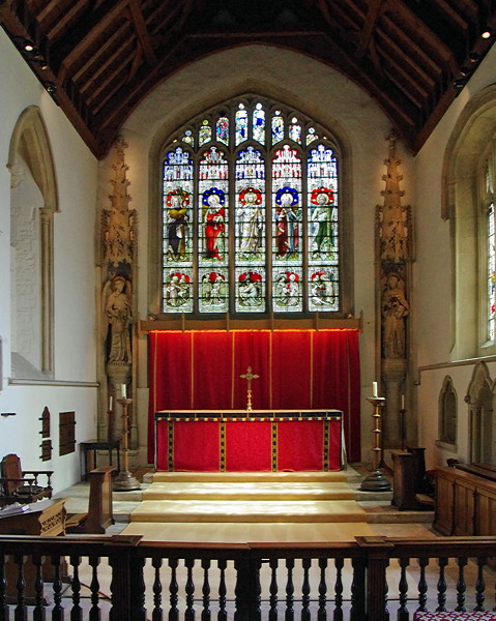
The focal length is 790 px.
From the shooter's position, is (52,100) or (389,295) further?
(389,295)

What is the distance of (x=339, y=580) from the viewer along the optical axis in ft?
14.0

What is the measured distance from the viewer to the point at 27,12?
8.84 meters

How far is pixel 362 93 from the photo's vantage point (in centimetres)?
1317

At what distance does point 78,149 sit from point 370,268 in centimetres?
495

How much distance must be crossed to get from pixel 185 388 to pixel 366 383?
9.51 ft

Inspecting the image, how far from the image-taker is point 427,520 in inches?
357

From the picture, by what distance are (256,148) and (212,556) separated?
403 inches

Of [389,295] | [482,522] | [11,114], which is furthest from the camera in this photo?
[389,295]

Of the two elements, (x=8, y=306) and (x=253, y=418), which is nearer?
(x=8, y=306)

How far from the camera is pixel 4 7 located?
814cm

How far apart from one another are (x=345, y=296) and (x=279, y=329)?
4.11ft

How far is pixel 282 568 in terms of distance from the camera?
281 inches

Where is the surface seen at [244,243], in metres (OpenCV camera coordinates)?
(-0.05, -1.13, 13.36)

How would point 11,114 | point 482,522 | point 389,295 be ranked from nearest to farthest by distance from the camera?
point 482,522, point 11,114, point 389,295

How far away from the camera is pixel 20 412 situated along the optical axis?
8.95 meters

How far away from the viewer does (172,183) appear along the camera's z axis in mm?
13500

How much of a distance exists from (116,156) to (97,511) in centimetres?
670

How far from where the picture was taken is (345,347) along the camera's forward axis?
12.7m

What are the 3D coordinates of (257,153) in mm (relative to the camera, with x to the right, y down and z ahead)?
(160, -2688, 13570)

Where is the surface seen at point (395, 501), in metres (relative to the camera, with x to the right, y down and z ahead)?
(1.76, 2.29, 9.48)

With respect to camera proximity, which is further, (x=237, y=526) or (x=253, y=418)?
(x=253, y=418)

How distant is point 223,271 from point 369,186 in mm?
2793
